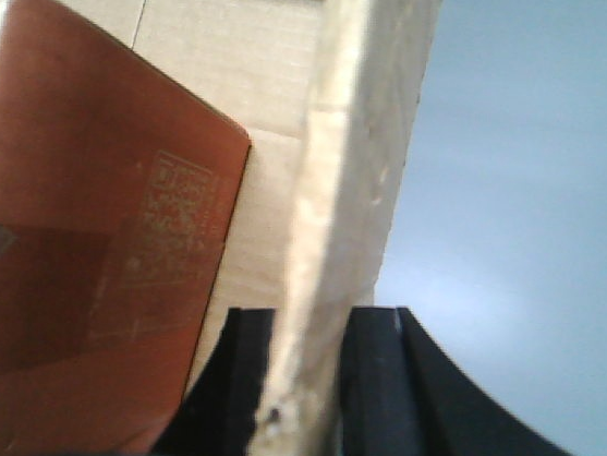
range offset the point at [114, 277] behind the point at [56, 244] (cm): 3.7
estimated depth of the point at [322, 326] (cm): 9.2
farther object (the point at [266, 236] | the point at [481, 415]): point at [266, 236]
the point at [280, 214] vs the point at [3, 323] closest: point at [3, 323]
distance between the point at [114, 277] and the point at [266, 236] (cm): 8.5
